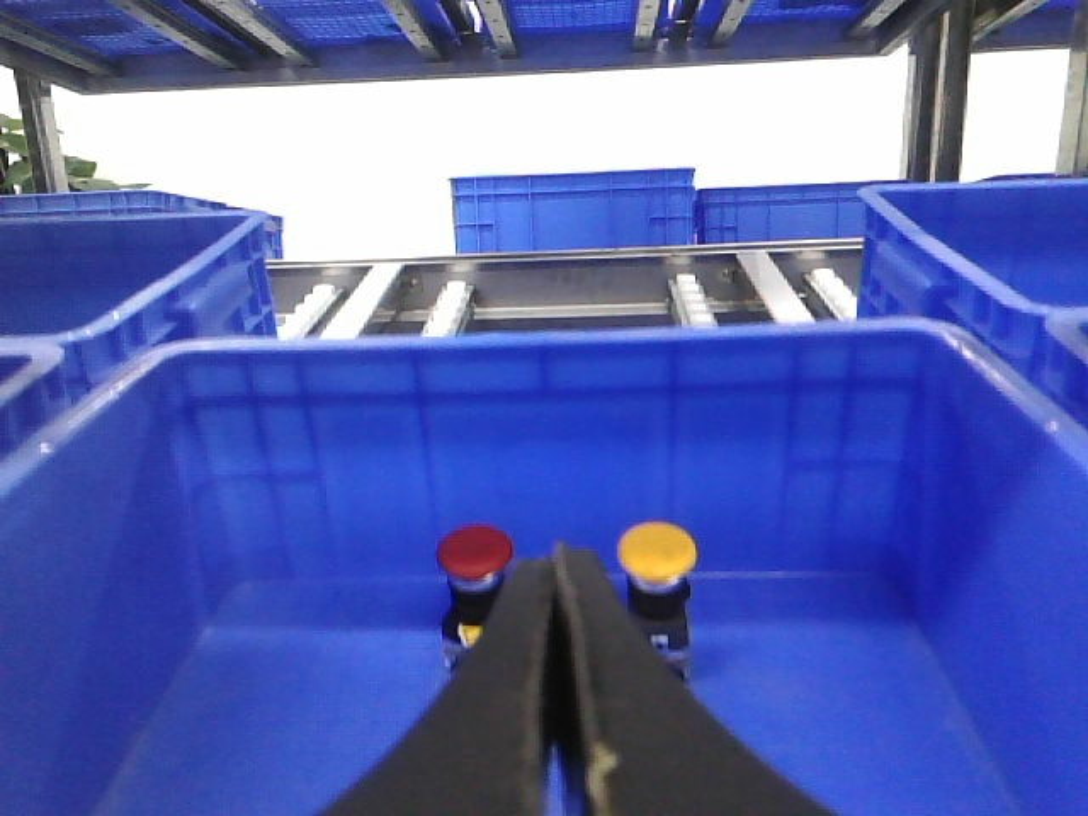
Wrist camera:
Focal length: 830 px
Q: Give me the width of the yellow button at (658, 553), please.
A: 3.6 cm
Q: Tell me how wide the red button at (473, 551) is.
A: 3.7 cm
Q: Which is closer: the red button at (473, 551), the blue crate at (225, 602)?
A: the red button
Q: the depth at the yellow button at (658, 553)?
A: 39.7 cm
